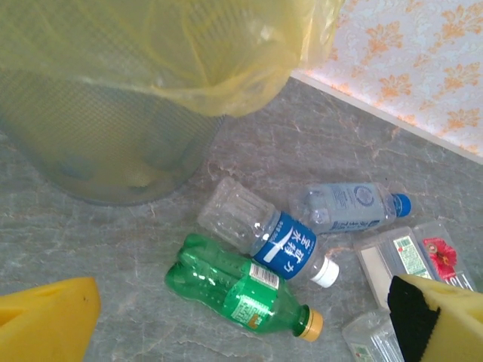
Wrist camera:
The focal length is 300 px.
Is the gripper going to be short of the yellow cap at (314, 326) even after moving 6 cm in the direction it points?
Yes
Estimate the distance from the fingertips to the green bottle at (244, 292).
18.6 cm
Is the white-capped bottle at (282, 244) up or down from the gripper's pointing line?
Down
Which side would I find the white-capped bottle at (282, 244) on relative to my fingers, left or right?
Right
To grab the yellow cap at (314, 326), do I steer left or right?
Right
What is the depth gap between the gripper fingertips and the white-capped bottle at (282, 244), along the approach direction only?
17.0 cm
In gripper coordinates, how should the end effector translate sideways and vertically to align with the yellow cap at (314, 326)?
7.1 cm right; 18.0 cm down
